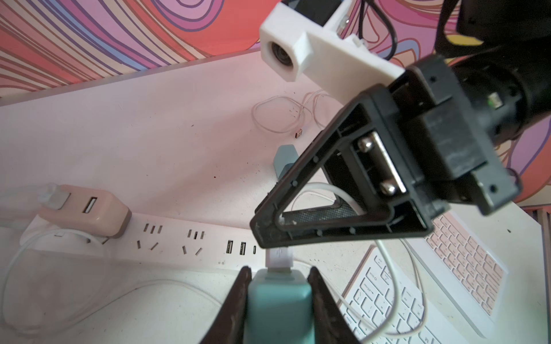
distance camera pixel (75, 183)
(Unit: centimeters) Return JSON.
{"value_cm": 21.4}
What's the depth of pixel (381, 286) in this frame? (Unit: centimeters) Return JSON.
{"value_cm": 24.9}
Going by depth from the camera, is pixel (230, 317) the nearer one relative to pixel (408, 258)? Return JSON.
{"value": true}
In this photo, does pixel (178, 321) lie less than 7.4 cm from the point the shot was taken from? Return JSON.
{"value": false}
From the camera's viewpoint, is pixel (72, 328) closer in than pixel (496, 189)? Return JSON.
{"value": false}
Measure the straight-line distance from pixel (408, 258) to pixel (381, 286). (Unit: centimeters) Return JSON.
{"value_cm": 7.3}
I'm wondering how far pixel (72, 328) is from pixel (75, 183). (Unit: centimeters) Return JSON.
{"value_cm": 13.5}
